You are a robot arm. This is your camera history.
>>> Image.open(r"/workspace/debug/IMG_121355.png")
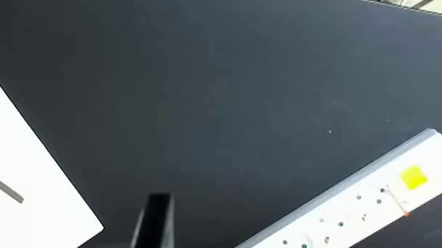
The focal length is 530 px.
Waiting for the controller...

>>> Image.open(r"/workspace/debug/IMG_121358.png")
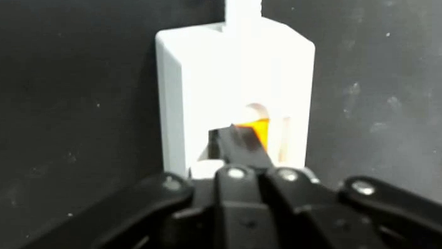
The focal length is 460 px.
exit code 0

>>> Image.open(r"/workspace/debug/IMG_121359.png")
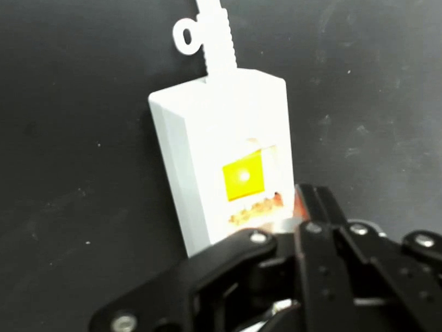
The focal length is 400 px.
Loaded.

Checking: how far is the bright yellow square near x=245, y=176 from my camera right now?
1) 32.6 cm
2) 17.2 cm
2
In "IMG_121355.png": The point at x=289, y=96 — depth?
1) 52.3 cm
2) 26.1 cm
1
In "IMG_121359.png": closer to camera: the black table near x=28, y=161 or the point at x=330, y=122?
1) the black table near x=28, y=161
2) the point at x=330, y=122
1
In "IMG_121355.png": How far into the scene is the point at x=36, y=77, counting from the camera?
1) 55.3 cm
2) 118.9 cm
1
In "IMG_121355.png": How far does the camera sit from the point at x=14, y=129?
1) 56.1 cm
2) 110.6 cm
1
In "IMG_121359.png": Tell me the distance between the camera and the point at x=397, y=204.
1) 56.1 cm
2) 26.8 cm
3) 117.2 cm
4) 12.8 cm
2
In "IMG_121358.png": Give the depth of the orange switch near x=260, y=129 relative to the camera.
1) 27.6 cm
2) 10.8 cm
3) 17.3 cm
3
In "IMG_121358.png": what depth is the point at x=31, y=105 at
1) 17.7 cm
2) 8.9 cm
1
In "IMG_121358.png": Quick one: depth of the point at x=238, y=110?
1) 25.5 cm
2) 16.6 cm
2
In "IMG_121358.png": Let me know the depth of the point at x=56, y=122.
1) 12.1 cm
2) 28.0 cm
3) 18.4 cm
3
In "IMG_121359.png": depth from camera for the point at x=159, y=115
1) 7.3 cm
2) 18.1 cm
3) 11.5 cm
2
